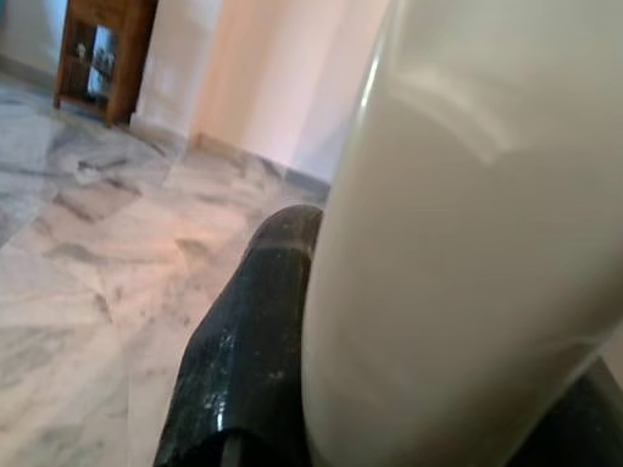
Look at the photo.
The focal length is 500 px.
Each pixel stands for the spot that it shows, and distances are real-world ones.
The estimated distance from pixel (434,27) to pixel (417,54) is 0.4 centimeters.
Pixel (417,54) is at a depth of 6.0 centimeters.
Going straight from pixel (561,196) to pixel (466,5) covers 2.5 centimeters.
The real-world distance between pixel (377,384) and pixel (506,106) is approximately 4.0 centimeters.
